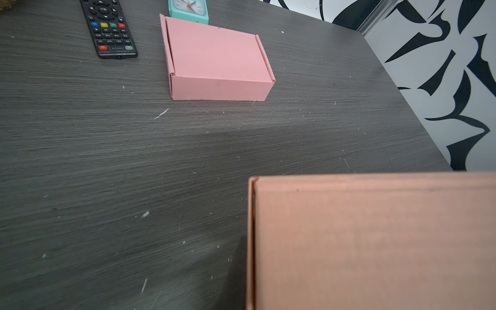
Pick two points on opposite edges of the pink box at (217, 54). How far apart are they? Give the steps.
Actual size ≈ 11.0 cm
Endpoints: (216, 100), (218, 27)
Apparent size = √((218 - 216)² + (100 - 27)²) = 73 px
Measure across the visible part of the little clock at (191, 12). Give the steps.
Actual size ≈ 6.2 cm
Endpoints: (169, 12), (207, 12)
Apparent size = 207 - 169 = 38 px
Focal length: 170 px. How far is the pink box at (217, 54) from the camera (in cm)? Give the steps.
Distance = focal length · actual size / apparent size = 170 · 11.0 / 73 = 25.6 cm
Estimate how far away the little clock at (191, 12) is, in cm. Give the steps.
Distance = focal length · actual size / apparent size = 170 · 6.2 / 38 = 27.7 cm
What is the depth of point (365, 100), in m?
0.44
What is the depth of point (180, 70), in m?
0.21
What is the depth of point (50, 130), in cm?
17.6
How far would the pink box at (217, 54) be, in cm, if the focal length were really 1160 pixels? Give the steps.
Distance = focal length · actual size / apparent size = 1160 · 11.0 / 73 = 174.8 cm
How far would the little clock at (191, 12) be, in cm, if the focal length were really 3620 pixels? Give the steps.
Distance = focal length · actual size / apparent size = 3620 · 6.2 / 38 = 590.6 cm
